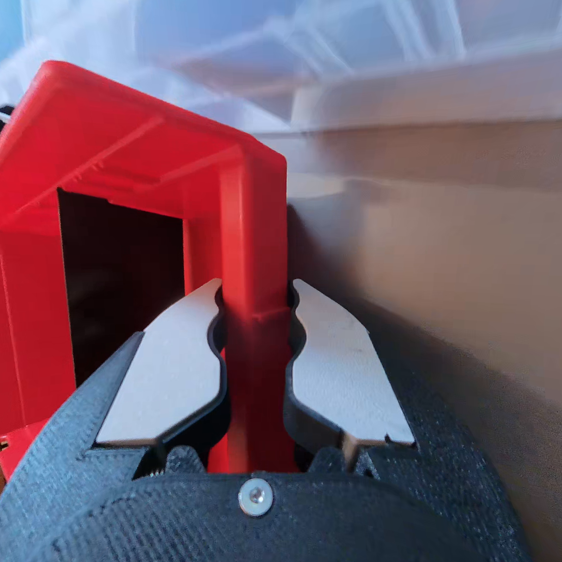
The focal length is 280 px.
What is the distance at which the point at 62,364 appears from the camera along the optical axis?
280 millimetres

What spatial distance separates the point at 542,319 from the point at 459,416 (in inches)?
1.76

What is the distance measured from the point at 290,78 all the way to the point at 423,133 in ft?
0.243

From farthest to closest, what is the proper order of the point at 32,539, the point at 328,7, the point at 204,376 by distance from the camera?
the point at 328,7 > the point at 204,376 > the point at 32,539

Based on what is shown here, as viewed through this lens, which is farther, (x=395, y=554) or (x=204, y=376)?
(x=204, y=376)

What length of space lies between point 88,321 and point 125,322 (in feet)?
0.068

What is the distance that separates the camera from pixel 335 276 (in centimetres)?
14.1

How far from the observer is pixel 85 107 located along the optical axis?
0.261 feet

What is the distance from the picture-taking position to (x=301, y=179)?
0.149 meters

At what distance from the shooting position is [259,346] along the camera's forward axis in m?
0.108

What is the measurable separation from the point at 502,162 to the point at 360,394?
91mm

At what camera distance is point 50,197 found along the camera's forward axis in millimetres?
155

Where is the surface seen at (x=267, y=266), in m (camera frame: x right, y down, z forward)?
(-0.006, -0.005, 0.110)

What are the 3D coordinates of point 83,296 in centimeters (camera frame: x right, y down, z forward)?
(-10.7, 0.9, 14.4)

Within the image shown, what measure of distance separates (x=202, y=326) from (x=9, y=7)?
0.256m

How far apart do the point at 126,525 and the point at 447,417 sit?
0.071 m

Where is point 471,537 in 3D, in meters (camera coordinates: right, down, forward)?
(0.032, 0.044, 0.048)

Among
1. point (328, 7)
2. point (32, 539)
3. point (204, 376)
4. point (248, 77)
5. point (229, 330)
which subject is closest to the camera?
point (32, 539)

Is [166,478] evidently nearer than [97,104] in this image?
Yes

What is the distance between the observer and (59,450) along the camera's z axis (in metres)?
0.053

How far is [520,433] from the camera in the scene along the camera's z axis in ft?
0.336

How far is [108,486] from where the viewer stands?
48 millimetres

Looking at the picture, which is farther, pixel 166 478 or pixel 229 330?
pixel 229 330
